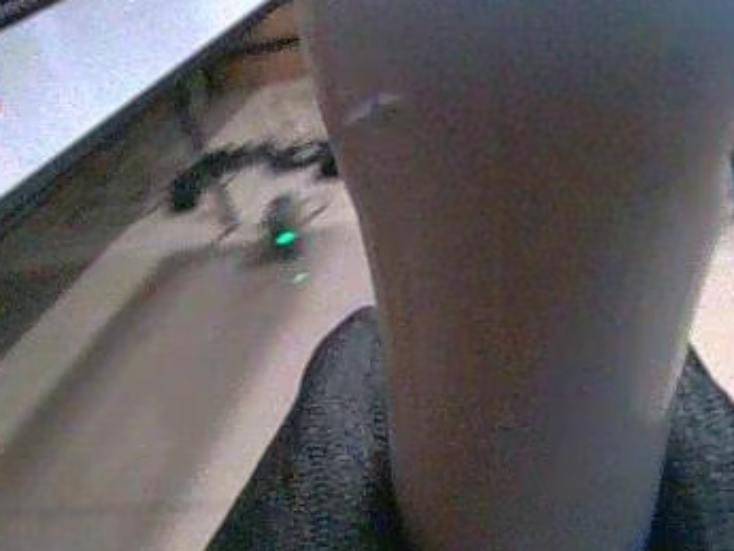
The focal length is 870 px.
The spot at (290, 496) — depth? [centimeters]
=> 6.3 cm
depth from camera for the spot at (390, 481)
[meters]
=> 0.064 m
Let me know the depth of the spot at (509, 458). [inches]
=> 2.3 in
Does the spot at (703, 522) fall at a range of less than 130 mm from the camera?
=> yes
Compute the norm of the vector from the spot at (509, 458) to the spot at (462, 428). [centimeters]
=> 0.4 cm
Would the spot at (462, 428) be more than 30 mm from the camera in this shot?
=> yes
